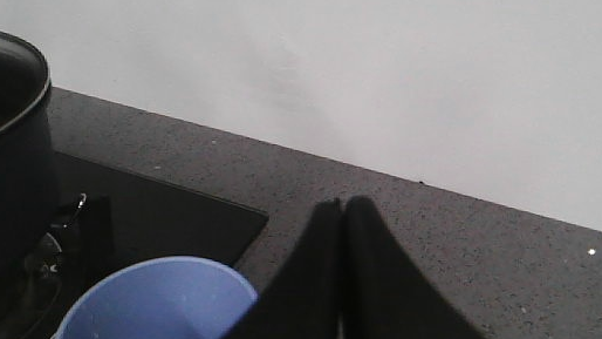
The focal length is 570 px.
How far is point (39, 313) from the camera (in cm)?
35.7
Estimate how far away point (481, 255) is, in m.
0.45
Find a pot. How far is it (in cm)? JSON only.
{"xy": [13, 192], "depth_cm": 30.6}
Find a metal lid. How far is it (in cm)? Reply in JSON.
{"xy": [8, 72], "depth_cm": 36.8}
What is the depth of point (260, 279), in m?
0.41
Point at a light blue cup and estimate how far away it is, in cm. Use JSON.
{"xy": [146, 321], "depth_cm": 27.6}
